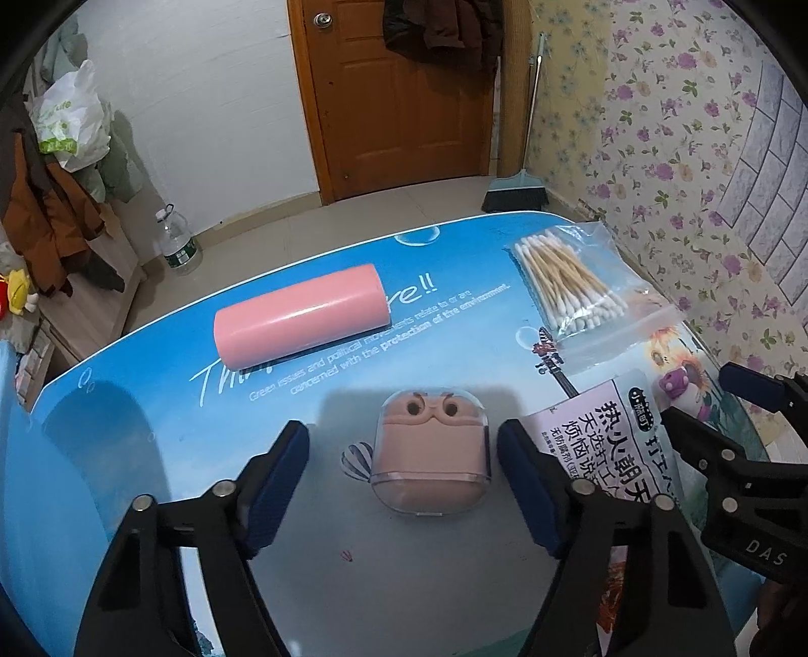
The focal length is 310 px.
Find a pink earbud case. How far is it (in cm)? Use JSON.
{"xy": [431, 458], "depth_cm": 9.4}
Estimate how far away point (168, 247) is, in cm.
103.0
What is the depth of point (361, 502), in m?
0.108
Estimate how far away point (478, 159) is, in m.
1.404
